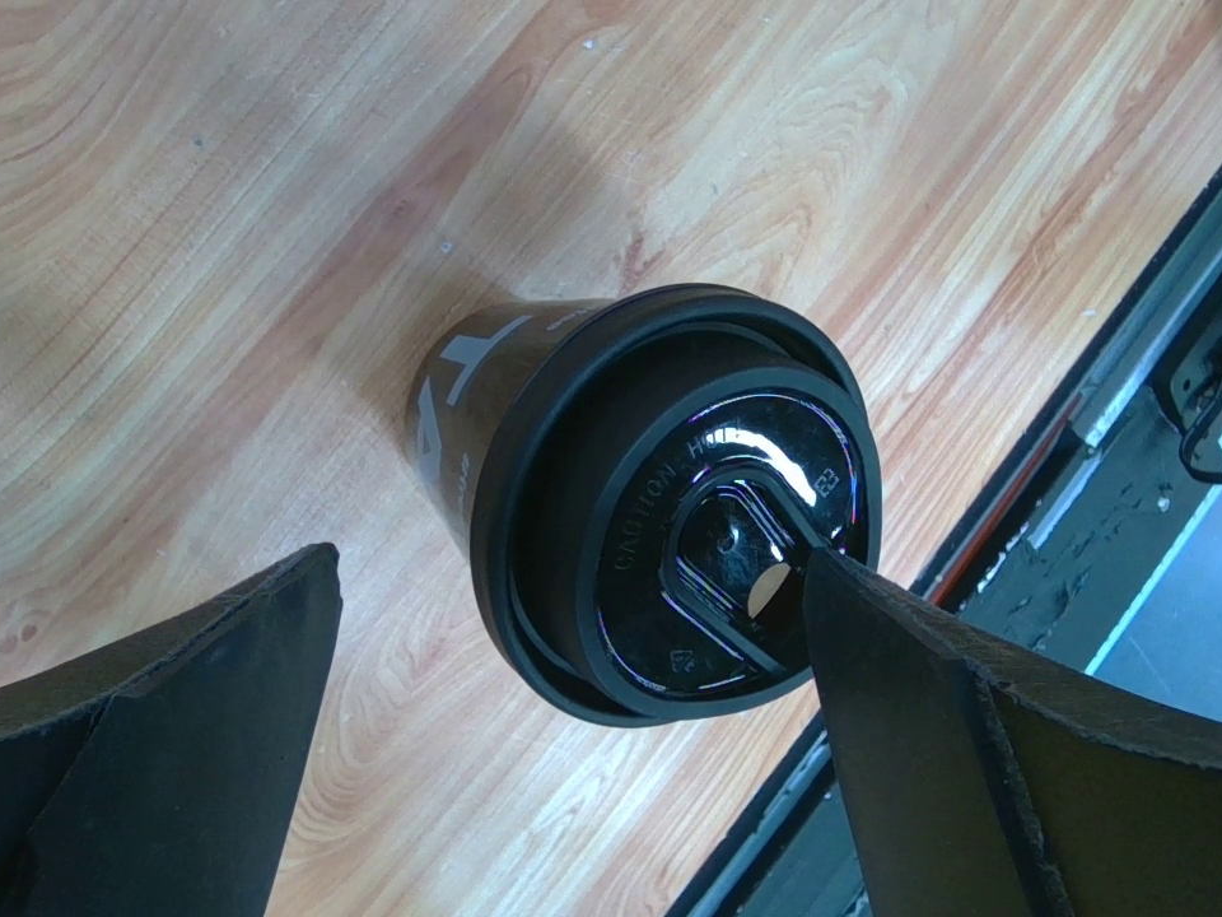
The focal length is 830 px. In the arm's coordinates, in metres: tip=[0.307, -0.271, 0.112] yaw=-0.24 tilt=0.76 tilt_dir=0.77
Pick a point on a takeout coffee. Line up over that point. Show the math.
Takeout coffee: at (648, 501)
Spot straight below the gripper: (571, 571)
Gap right in the image ≈ 0.009 m
Gap up in the image ≈ 0.015 m
Image right, in the arm's axes = (cos(yaw), sin(yaw)) = (cos(-0.24), sin(-0.24)) = (0.971, -0.238)
Image up, in the arm's axes = (-sin(yaw), cos(yaw)) = (0.238, 0.971)
Move = gap right × image right + gap up × image up = 0.009 × (0.971, -0.238) + 0.015 × (0.238, 0.971) = (0.012, 0.012) m
New position = tip + move = (0.307, -0.271) + (0.012, 0.012) = (0.319, -0.259) m
Length of the move = √(0.012² + 0.012²) = 0.017 m
Lined up already (within 0.02 m)? 0.017 < 0.02, so yes
